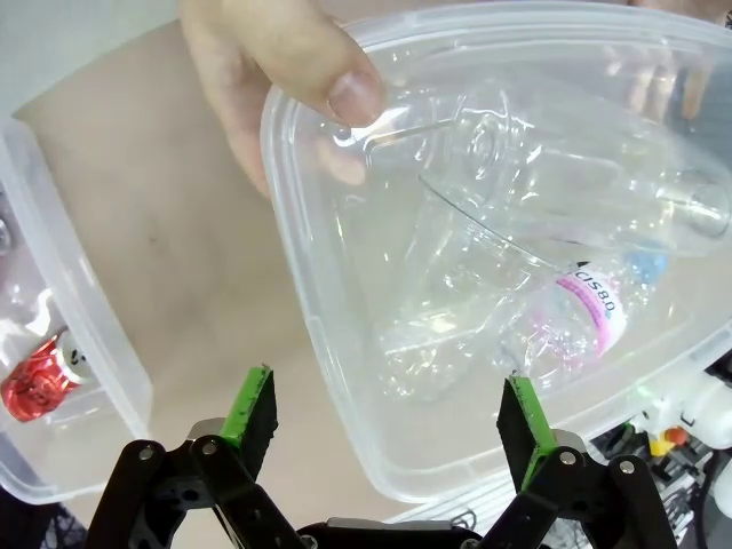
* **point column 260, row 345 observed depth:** 37 centimetres.
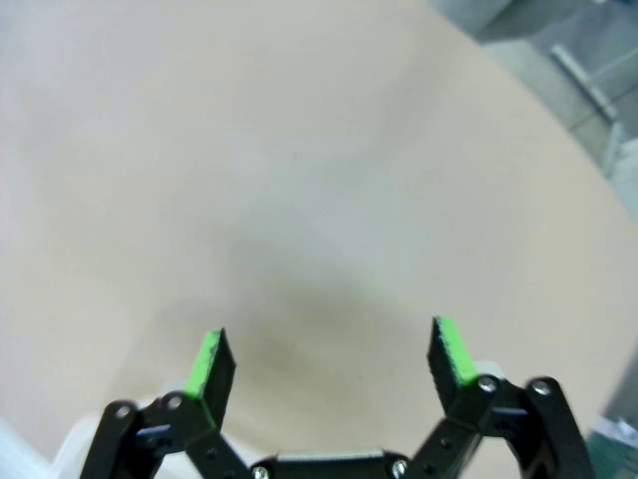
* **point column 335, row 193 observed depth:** 28 centimetres.
